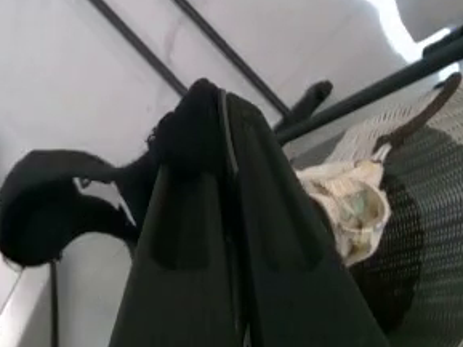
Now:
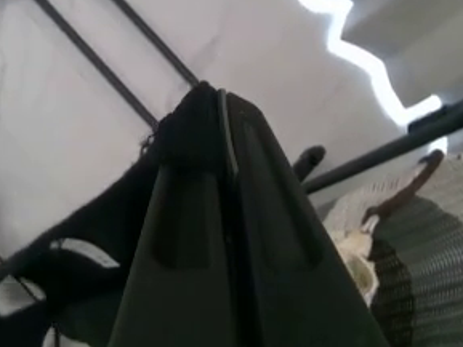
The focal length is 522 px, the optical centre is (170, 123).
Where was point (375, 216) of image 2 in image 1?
[387, 144]
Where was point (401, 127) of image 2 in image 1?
[411, 57]
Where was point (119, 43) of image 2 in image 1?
out of view
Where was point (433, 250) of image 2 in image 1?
[444, 184]
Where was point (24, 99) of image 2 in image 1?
[15, 36]
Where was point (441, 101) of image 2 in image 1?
[455, 32]
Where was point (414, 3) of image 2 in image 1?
out of view
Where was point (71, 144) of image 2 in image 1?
[66, 82]
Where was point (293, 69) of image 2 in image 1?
[299, 1]
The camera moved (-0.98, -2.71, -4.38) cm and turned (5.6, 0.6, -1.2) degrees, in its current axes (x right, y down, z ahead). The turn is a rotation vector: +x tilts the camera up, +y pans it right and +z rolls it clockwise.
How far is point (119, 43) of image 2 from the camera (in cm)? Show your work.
Same point in image 1: out of view, so can't triangulate
Estimated depth ≈ 114.5 cm
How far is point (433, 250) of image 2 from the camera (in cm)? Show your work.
Same point in image 1: (444, 184)
Lens distortion: small
Without the rotation = (444, 184) rotated by (-5.6, -0.6, 1.2) degrees = (440, 242)
Disparity in y = 242 - 250 = -8 px, too small to triangulate
Estimated depth ≈ 95.8 cm
